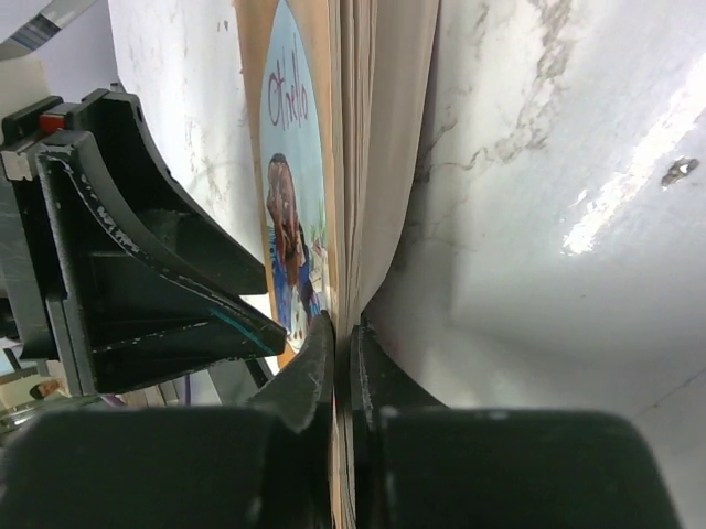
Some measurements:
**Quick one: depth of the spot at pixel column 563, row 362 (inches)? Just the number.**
4.1

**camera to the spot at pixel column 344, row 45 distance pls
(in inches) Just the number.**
4.1

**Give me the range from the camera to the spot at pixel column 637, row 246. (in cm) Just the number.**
8.5

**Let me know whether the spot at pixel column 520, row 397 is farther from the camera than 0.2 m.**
nope

